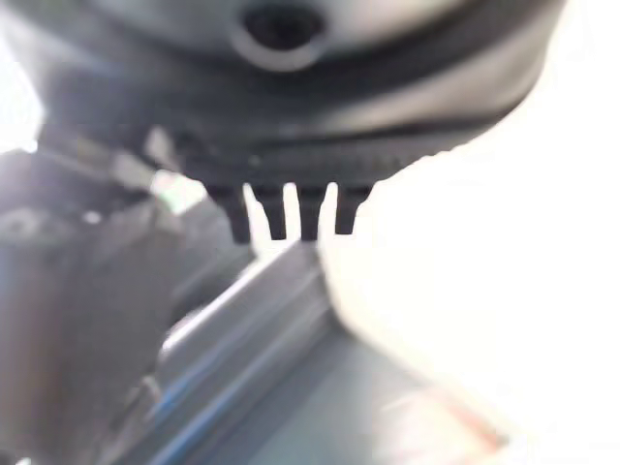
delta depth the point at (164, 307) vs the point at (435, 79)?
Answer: 21 mm.
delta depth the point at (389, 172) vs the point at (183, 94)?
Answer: 23 mm.
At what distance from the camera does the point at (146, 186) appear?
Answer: 59 mm.
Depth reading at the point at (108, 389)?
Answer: 61 mm.
